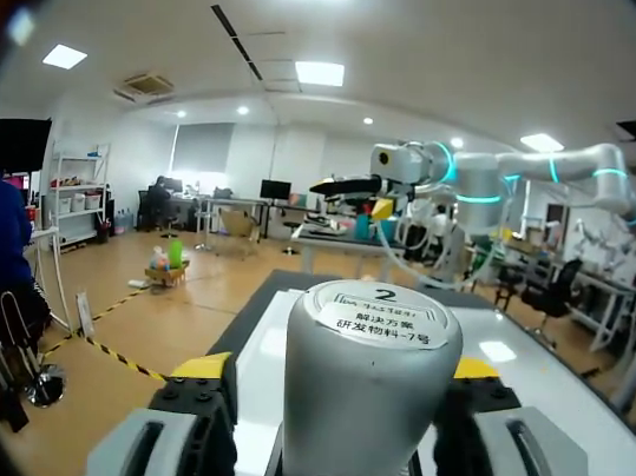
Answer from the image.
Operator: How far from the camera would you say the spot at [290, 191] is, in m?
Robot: approx. 4.95 m
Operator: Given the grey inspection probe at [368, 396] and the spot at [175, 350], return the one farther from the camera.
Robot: the spot at [175, 350]
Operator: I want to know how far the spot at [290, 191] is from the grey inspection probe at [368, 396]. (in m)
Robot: approx. 5.03 m
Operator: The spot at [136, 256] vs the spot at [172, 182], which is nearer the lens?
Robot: the spot at [136, 256]
